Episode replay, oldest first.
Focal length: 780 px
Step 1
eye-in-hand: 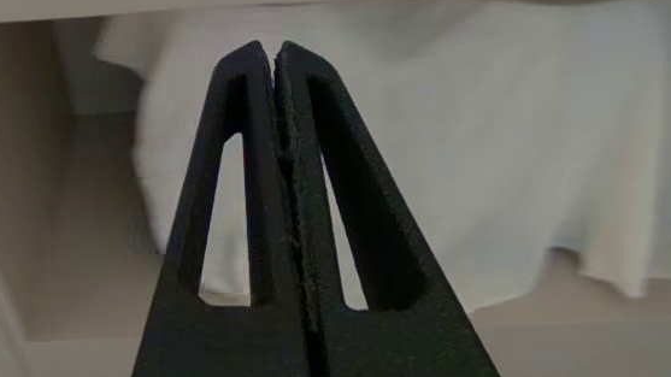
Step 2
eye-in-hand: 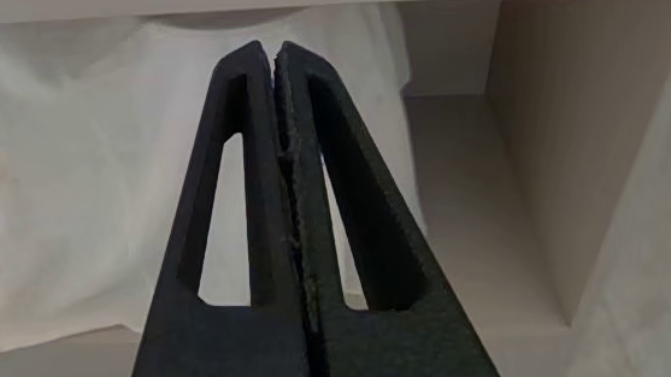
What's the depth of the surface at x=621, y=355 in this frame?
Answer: 125.3 centimetres
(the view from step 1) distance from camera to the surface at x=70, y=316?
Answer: 79.1 centimetres
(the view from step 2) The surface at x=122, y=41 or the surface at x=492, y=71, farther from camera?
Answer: the surface at x=492, y=71
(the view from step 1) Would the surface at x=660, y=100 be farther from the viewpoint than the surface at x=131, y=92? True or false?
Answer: false
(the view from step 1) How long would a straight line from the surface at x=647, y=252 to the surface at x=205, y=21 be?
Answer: 47.2 centimetres
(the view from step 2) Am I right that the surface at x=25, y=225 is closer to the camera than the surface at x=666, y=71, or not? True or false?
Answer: false
